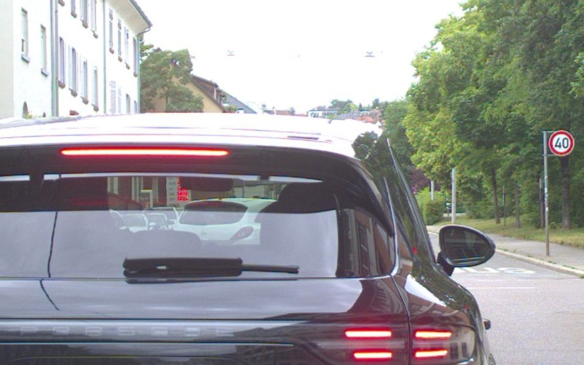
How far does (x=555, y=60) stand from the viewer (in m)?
55.2

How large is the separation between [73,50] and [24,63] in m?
8.69

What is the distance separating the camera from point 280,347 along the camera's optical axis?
17.4 ft

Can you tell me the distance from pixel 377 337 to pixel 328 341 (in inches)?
5.4

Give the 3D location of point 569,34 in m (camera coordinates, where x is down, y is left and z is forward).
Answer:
(-3.88, -7.30, 55.96)

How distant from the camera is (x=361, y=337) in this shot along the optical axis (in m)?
5.41

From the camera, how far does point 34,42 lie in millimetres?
68931

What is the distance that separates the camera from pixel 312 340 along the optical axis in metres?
5.37

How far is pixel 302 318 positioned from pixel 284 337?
190 millimetres

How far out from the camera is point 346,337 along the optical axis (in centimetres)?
537

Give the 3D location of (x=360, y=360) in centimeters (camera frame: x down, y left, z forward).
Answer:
(45, -17, 544)

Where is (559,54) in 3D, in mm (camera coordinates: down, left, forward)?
(-3395, -7129, 56842)

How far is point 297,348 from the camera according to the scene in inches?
210

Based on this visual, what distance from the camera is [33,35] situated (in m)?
68.9

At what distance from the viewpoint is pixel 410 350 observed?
212 inches
